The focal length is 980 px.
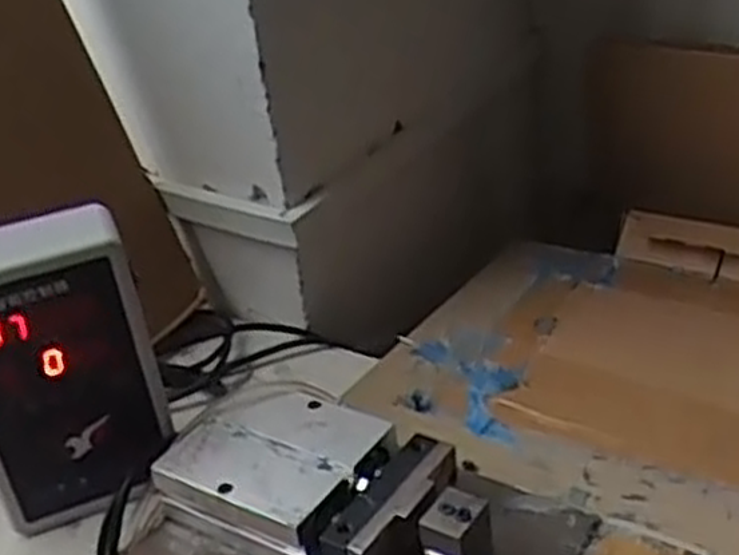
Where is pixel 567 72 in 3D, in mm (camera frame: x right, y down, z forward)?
(190, -196, 933)

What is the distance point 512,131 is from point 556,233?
0.595 feet

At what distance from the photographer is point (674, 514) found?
552 millimetres

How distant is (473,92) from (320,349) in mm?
407

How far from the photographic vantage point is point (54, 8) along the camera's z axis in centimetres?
71.9

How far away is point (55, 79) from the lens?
0.720m

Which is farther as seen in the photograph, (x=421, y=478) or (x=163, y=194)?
(x=163, y=194)

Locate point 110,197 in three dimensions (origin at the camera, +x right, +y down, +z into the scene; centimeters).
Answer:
(-20.0, -6.2, 76.5)

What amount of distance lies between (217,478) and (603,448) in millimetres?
238

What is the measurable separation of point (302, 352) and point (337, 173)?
0.527 meters

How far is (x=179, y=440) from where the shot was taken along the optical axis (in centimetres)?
59.6

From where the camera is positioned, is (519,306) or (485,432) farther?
(519,306)

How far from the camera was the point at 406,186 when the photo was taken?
123.4 centimetres

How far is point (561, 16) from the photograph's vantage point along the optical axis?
89.3cm

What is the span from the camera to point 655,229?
808mm

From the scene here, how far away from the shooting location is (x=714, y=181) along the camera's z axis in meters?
0.975

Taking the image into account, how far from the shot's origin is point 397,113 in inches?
44.19

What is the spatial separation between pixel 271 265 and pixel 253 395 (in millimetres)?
154

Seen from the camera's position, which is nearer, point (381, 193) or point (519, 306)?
point (519, 306)

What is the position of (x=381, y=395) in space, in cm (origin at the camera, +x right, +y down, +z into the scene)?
(0.9, 8.3, 68.7)

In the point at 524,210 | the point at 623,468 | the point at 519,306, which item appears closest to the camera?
the point at 623,468

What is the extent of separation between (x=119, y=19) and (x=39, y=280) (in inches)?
10.15

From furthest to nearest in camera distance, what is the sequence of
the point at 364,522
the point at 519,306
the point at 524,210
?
the point at 524,210 > the point at 519,306 > the point at 364,522
